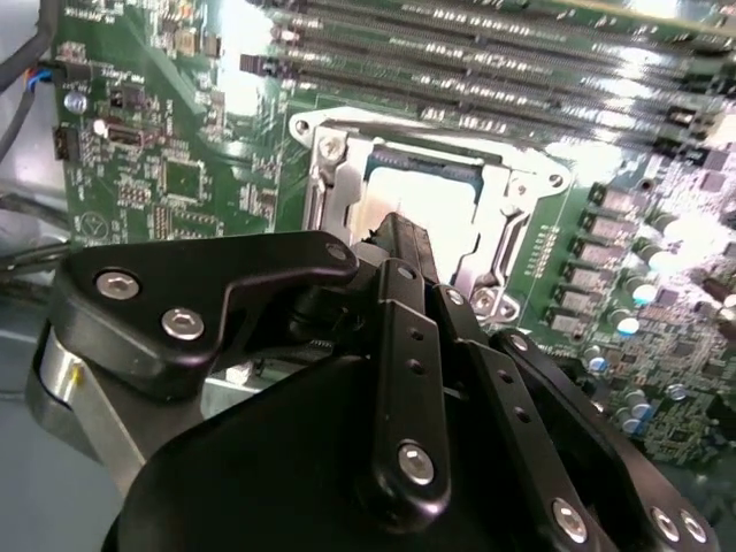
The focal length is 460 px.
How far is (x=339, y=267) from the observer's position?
0.11 m

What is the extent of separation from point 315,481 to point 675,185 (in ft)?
0.54

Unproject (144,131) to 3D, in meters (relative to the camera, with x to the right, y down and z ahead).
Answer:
(-0.081, -0.051, 0.165)

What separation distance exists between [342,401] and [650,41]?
149mm

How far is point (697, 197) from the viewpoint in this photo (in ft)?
0.54

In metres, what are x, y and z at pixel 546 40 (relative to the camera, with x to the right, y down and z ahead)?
(0.058, -0.075, 0.146)

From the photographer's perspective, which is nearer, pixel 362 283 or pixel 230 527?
pixel 230 527

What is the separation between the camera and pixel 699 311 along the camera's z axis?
180 millimetres

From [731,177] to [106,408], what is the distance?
0.20 m

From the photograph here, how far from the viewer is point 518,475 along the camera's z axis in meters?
0.07

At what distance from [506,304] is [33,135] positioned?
0.21 m

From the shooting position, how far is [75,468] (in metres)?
0.16

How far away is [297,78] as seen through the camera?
0.16 m

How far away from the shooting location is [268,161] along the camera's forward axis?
0.17 m

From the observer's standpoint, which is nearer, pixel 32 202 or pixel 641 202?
pixel 641 202

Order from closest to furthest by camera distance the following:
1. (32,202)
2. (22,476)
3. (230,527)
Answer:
(230,527) < (22,476) < (32,202)

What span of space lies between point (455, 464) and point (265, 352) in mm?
51

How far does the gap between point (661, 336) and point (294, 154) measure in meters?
0.17

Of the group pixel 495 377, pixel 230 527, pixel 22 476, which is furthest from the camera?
pixel 22 476

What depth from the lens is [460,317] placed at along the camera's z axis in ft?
0.40

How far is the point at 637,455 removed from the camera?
9.5cm

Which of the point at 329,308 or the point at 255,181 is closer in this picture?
the point at 329,308

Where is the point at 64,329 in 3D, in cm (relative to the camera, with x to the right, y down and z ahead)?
(-4.7, 0.9, 7.1)
